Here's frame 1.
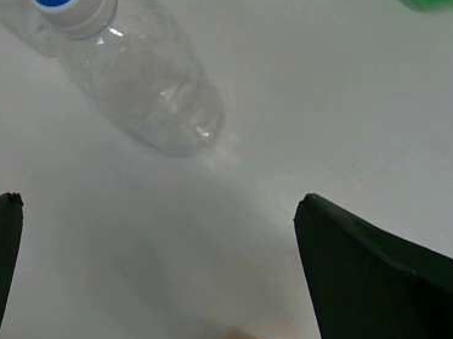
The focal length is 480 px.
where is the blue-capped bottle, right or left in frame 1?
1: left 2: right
1: left
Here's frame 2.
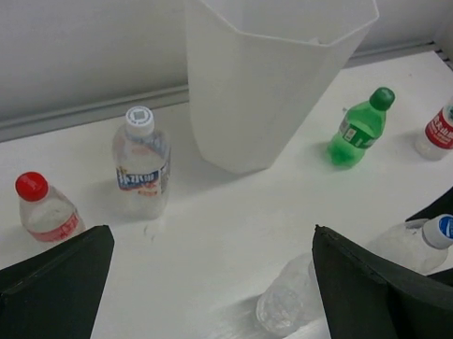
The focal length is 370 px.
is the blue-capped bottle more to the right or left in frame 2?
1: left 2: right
2: right
